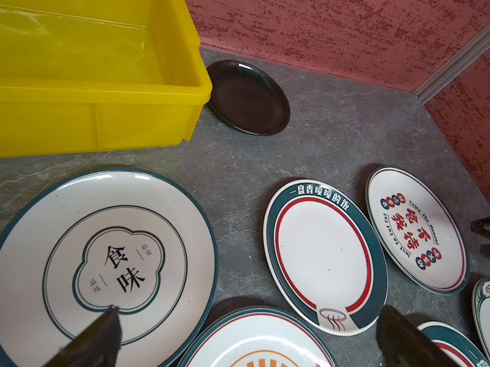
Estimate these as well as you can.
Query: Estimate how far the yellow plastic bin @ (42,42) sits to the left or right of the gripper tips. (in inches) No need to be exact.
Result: Left: 10 inches.
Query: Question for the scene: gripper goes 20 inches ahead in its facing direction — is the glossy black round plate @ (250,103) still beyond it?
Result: No.
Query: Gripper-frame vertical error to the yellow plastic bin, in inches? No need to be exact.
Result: Up: 3 inches.
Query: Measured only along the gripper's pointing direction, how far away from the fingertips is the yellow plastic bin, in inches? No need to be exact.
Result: 12 inches.
